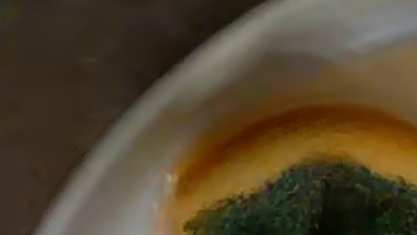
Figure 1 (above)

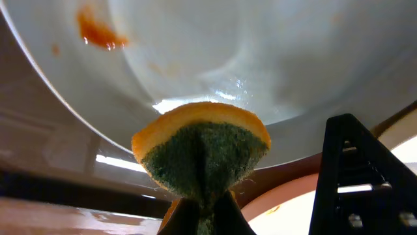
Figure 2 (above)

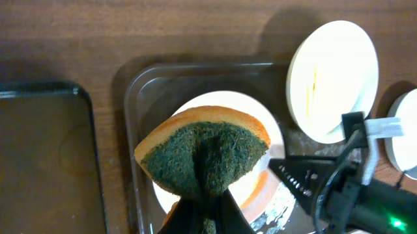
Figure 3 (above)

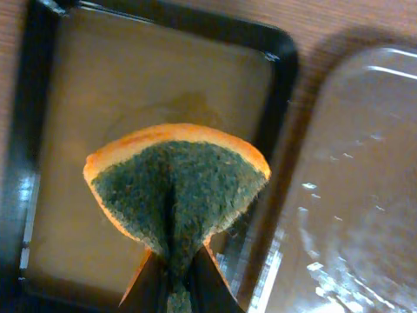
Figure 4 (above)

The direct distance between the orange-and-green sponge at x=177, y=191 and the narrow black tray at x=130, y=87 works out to 16.9 centimetres.
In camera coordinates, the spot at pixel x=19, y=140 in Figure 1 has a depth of 9.8 centimetres.
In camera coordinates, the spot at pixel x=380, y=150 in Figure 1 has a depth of 8.7 centimetres.
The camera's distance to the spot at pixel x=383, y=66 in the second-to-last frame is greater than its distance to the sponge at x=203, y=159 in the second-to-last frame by 34.1 centimetres.
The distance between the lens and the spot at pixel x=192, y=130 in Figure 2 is 7.7 centimetres.
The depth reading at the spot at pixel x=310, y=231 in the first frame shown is 8.1 centimetres.
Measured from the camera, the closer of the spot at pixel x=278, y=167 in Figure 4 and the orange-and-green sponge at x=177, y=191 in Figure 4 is the orange-and-green sponge at x=177, y=191 in Figure 4.
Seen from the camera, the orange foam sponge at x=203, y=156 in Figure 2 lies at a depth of 7.8 centimetres.
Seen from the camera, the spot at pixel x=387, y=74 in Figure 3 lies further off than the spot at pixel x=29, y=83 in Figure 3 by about 22.7 centimetres.
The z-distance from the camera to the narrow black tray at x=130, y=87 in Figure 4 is 22.4 centimetres.
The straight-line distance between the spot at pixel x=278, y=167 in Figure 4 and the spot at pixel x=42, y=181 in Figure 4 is 20.4 centimetres.
